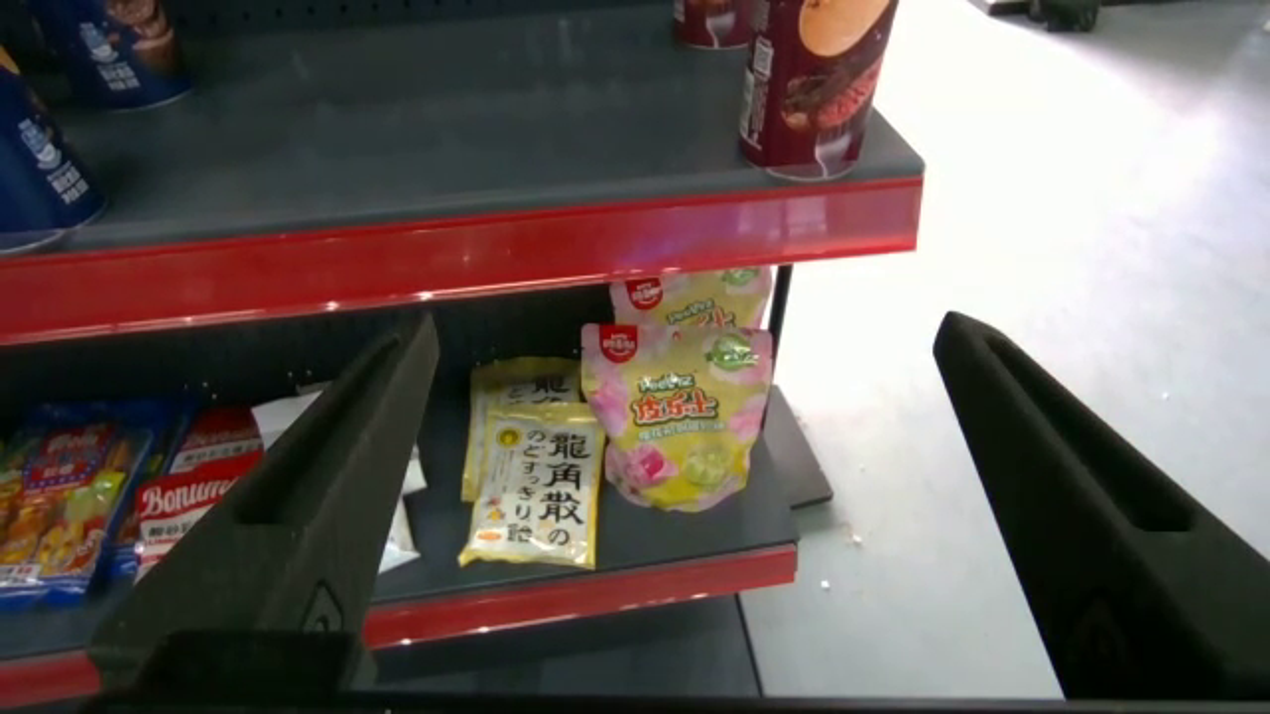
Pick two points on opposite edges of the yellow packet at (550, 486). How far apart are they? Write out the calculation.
Real size ~ 12.1 cm
Endpoints: (485, 481), (598, 490)
Apparent size = sqrt((598 - 485)**2 + (490 - 481)**2) = 113 px
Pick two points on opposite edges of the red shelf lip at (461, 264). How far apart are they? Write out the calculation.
Real size ~ 4.0 cm
Endpoints: (457, 218), (464, 295)
Apparent size = sqrt((464 - 457)**2 + (295 - 218)**2) = 77 px
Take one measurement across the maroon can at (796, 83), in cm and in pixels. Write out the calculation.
Real size ~ 6.4 cm
Endpoints: (745, 77), (872, 93)
Apparent size = sqrt((872 - 745)**2 + (93 - 77)**2) = 128 px
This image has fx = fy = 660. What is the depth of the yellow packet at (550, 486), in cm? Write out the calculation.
Distance = focal length * real size / apparent size = 660 * 12.1 / 113 = 70.7 cm
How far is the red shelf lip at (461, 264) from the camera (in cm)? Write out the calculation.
Distance = focal length * real size / apparent size = 660 * 4.0 / 77 = 34.3 cm
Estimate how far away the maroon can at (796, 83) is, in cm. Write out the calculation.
Distance = focal length * real size / apparent size = 660 * 6.4 / 128 = 33.0 cm
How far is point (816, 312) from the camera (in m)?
1.628
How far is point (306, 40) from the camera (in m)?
0.506
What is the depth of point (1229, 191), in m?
1.940
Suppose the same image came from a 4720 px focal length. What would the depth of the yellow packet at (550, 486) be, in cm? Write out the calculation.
Distance = focal length * real size / apparent size = 4720 * 12.1 / 113 = 505.4 cm
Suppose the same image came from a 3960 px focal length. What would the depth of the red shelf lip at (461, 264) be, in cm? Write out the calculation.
Distance = focal length * real size / apparent size = 3960 * 4.0 / 77 = 205.7 cm
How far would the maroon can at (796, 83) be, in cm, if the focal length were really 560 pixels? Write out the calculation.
Distance = focal length * real size / apparent size = 560 * 6.4 / 128 = 28.0 cm
